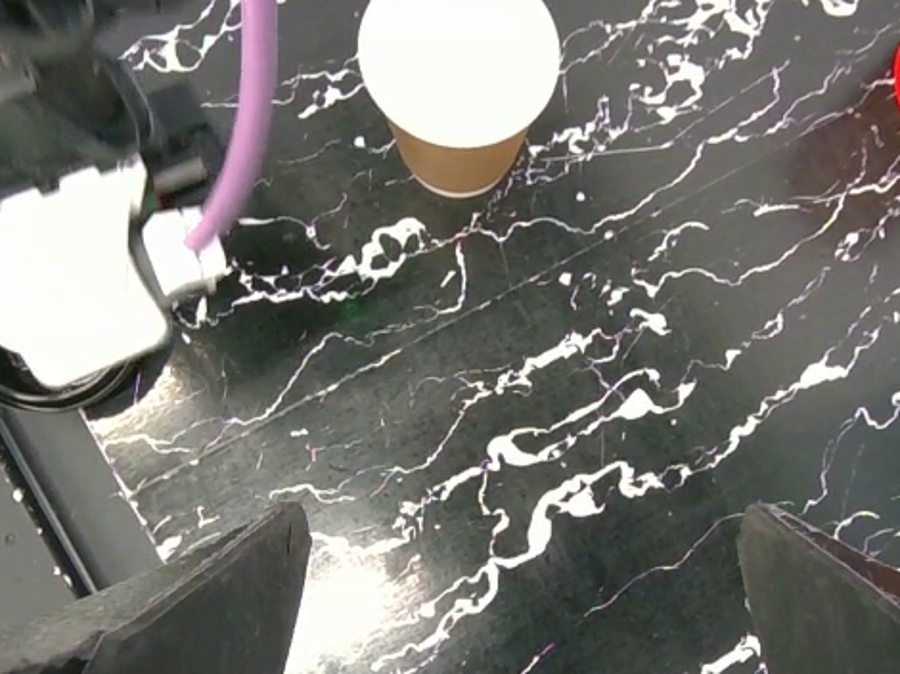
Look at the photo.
Prompt: tcp to the small tan paper cup seen at x=456, y=41 along the approach axis, how far
Response: About 25.7cm.

